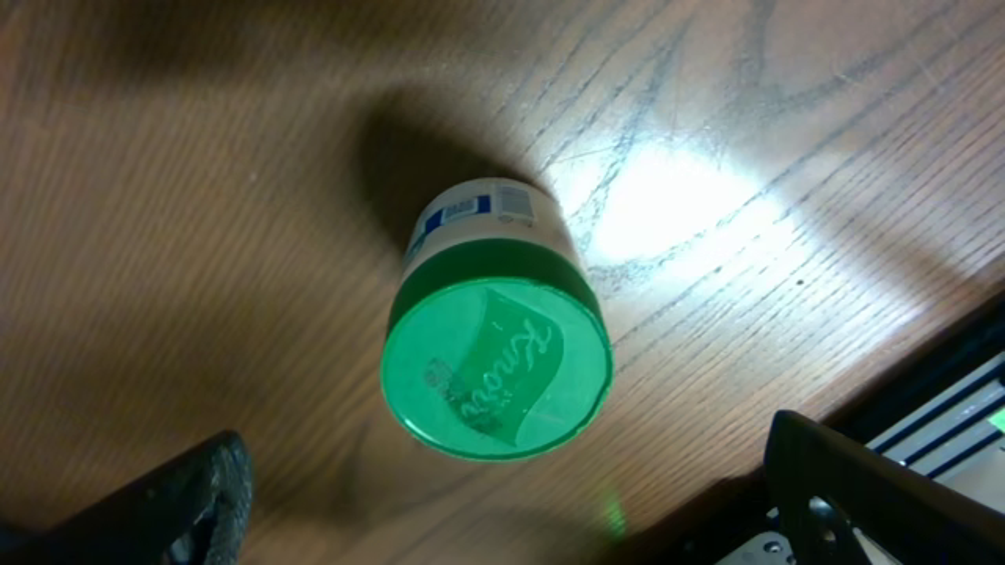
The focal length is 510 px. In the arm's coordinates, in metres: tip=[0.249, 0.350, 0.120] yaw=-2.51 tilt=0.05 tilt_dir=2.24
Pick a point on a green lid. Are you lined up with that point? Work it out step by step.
Green lid: at (495, 369)
Spot straight below the gripper: (498, 336)
Error right in the image ≈ 0.000 m
Error up in the image ≈ -0.011 m
Image right, in the arm's axes = (cos(yaw), sin(yaw)) = (cos(-2.51), sin(-2.51)) = (-0.807, -0.590)
Image up, in the arm's axes = (-sin(yaw), cos(yaw)) = (0.590, -0.807)
Move = error right · image right + error up · image up = 0.000 · (-0.807, -0.590) + (-0.011) · (0.590, -0.807) = (-0.006, 0.009) m
Goal = tip + move = (0.249, 0.350) + (-0.006, 0.009) = (0.243, 0.359) m
Length of the move = √((-0.006)² + 0.009²) = 0.011 m
Lined up (within 0.02 m)? 0.011 < 0.02, so yes
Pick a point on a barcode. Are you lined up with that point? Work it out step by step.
Barcode: at (515, 200)
Spot straight below the gripper: (498, 336)
Error right in the image ≈ 0.006 m
Error up in the image ≈ 0.019 m
Image right, in the arm's axes = (cos(yaw), sin(yaw)) = (cos(-2.51), sin(-2.51)) = (-0.807, -0.590)
Image up, in the arm's axes = (-sin(yaw), cos(yaw)) = (0.590, -0.807)
Move = error right · image right + error up · image up = 0.006 · (-0.807, -0.590) + 0.019 · (0.590, -0.807) = (0.006, -0.019) m
Goal = tip + move = (0.249, 0.350) + (0.006, -0.019) = (0.255, 0.331) m
Length of the move = √(0.006² + (-0.019)²) = 0.01992 m
Lined up (within 0.02 m)? 0.01992 < 0.02, so yes
